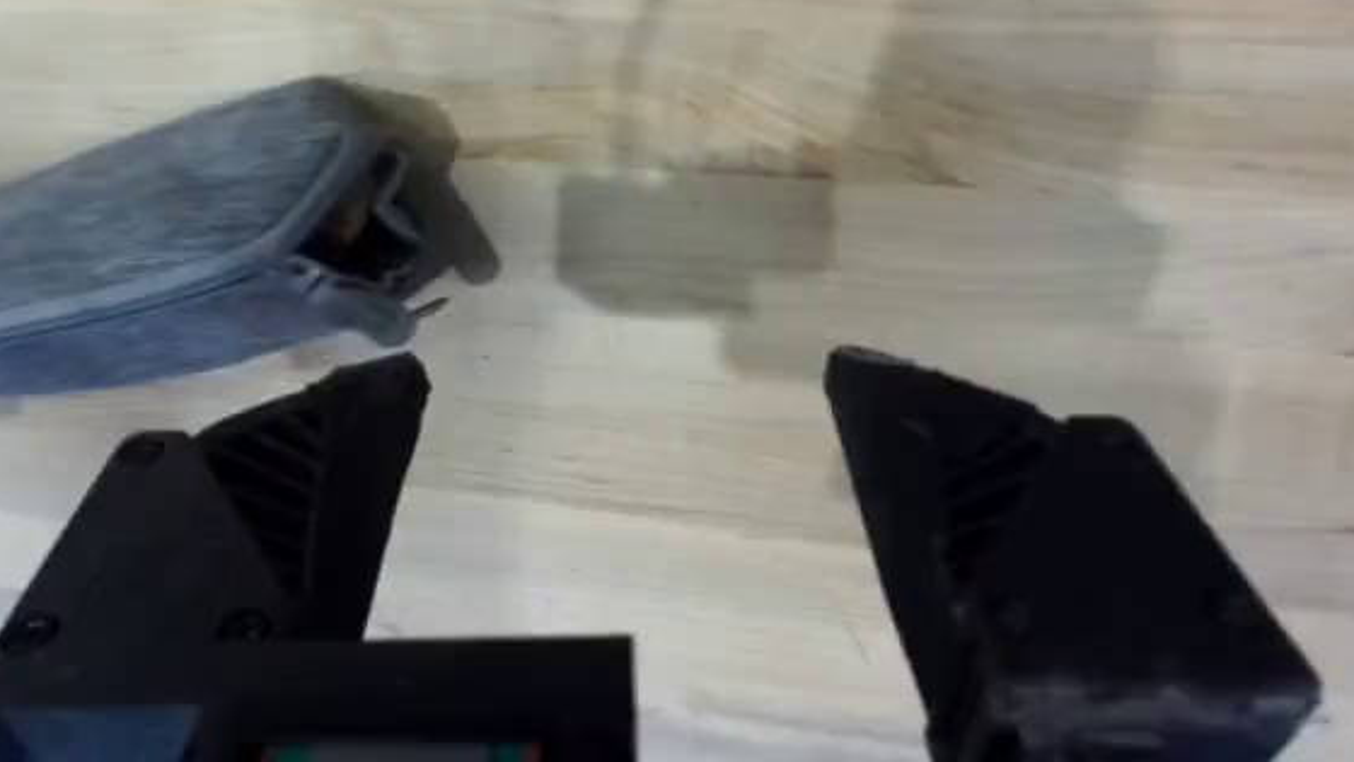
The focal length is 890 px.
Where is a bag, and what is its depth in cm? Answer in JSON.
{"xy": [240, 233], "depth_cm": 25.9}
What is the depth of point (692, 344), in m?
0.32
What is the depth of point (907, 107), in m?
0.28
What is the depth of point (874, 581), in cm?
33.4
